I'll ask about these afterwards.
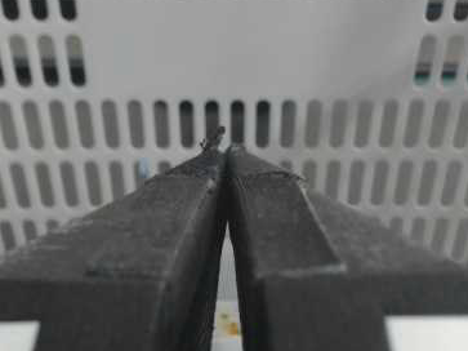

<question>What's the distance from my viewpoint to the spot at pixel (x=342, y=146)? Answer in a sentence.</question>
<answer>The scene depth at the spot at pixel (x=342, y=146) is 52.6 centimeters.</answer>
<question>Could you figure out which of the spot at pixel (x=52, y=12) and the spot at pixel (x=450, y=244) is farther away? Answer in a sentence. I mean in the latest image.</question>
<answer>Depth comparison of the spot at pixel (x=52, y=12) and the spot at pixel (x=450, y=244): the farther is the spot at pixel (x=450, y=244).</answer>
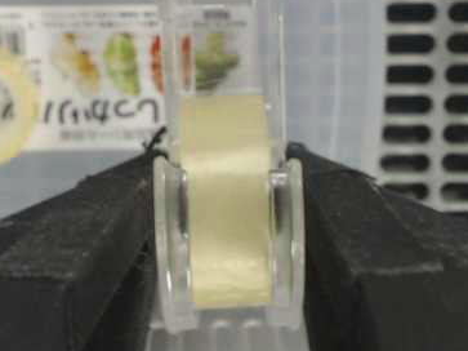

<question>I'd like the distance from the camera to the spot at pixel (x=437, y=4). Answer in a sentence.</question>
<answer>The distance from the camera to the spot at pixel (x=437, y=4) is 37.6 centimeters.</answer>
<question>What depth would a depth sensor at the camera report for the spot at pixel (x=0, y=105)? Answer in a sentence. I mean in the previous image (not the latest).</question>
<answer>The distance from the camera to the spot at pixel (x=0, y=105) comes out to 50.5 centimeters.</answer>
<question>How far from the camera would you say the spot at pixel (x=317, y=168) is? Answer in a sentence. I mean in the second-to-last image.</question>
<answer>Along the camera's viewing axis, the spot at pixel (x=317, y=168) is 53.2 centimeters out.</answer>
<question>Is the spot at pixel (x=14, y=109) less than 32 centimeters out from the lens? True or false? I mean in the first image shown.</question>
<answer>false</answer>
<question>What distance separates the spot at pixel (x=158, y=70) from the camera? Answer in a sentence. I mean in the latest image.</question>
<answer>The spot at pixel (x=158, y=70) appears at a camera distance of 30.1 centimeters.</answer>
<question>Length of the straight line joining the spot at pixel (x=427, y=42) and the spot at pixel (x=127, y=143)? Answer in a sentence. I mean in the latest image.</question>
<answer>As the crow flies, the spot at pixel (x=427, y=42) to the spot at pixel (x=127, y=143) is 16.1 centimeters.</answer>
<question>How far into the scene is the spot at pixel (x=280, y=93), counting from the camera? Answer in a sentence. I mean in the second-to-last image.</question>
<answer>Seen from the camera, the spot at pixel (x=280, y=93) lies at a depth of 50.1 centimeters.</answer>
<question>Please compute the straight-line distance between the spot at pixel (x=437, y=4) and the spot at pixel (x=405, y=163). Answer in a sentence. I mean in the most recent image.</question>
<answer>The distance separating the spot at pixel (x=437, y=4) and the spot at pixel (x=405, y=163) is roughly 7.9 centimeters.</answer>
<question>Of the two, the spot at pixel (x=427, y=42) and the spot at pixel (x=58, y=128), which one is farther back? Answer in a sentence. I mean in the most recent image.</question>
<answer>Comparing how far the spot at pixel (x=427, y=42) and the spot at pixel (x=58, y=128) are from the camera, the farther is the spot at pixel (x=427, y=42).</answer>
